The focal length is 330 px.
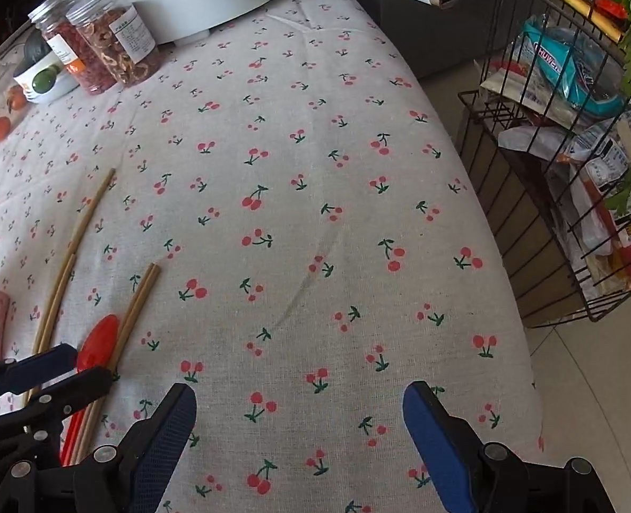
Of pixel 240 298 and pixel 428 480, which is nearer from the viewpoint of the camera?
pixel 428 480

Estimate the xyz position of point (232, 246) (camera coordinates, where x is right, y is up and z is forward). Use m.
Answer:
(-0.047, 0.006, 0.181)

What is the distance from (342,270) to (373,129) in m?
0.102

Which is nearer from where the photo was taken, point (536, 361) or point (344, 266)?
point (344, 266)

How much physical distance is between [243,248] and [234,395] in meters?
0.079

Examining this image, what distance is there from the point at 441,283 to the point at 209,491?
0.156m

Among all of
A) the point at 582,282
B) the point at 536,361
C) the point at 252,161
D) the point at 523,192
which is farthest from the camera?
the point at 536,361

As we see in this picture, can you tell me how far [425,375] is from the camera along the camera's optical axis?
137mm

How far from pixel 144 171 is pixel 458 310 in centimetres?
22.9

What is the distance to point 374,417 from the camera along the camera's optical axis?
0.435ft

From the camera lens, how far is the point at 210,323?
163 mm

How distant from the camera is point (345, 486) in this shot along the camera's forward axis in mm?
119

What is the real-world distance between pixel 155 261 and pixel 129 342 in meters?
0.052

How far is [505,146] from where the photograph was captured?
29.7 centimetres

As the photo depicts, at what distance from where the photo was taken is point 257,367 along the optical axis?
0.151 meters

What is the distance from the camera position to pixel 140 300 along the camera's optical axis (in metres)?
0.172

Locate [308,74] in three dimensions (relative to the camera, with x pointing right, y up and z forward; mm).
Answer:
(-4, 149, 237)

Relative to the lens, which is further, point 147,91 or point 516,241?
point 516,241

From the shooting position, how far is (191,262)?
0.591 ft

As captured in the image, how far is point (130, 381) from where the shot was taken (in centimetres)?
15.4

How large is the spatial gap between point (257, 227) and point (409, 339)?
0.102 meters

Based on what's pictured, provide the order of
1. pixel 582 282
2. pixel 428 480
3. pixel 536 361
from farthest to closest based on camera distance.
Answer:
pixel 536 361 → pixel 582 282 → pixel 428 480

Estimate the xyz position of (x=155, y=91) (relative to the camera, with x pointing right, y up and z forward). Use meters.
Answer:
(-0.150, 0.165, 0.260)
